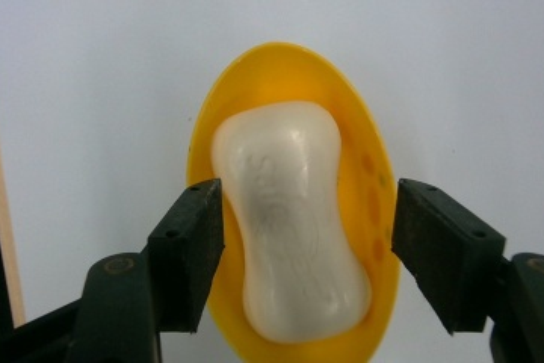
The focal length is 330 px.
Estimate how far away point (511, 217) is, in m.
0.18
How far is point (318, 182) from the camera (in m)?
0.12
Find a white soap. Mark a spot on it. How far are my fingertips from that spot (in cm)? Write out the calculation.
Where the fingertips would meet: at (308, 200), depth ≈ 11.2 cm
White soap: at (277, 141), depth ≈ 11.5 cm
Ahead = object depth - fingertip depth = 11.5 - 11.2 = 0.3 cm
Right of the fingertips ≈ -1.0 cm
Down from the fingertips ≈ -2.0 cm
Distance = sqrt(ahead^2 + right^2 + down^2) = sqrt(0.3^2 + (-1.0)^2 + (-2.0)^2) = 2.3 cm
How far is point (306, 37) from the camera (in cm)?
16.9
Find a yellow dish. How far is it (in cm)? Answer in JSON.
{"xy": [278, 73], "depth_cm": 13.3}
